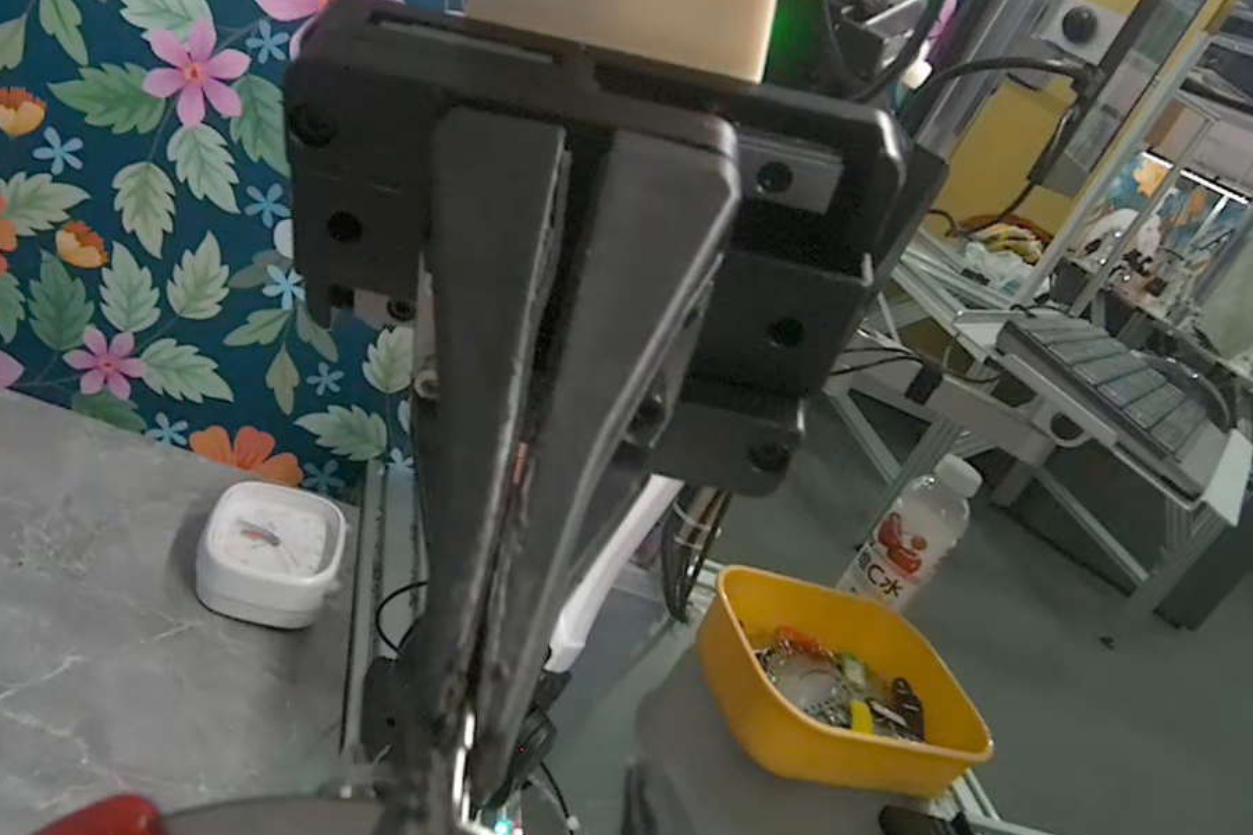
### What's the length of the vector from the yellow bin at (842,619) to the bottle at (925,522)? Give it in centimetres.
~13.4 centimeters

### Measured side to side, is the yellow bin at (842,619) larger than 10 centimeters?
yes

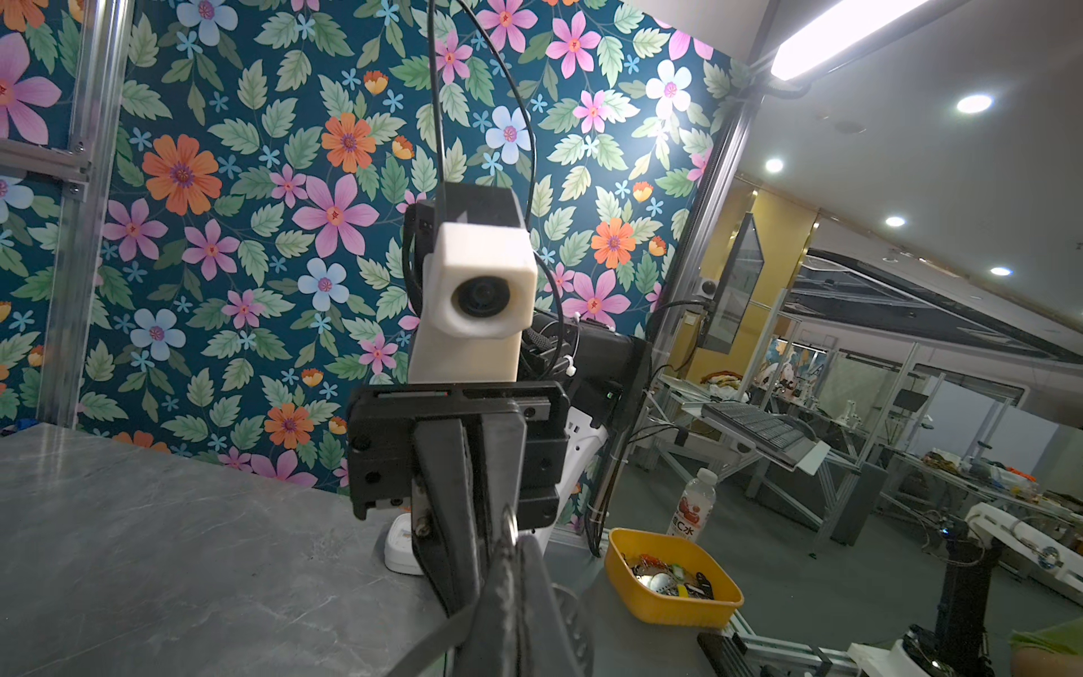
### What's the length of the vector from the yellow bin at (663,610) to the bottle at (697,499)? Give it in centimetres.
~28.8 centimeters

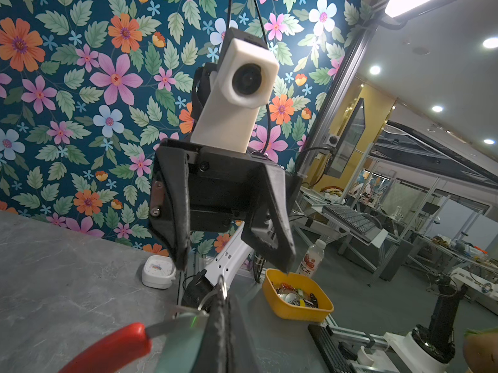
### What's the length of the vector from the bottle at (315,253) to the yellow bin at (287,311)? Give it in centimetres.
~30.3 centimeters

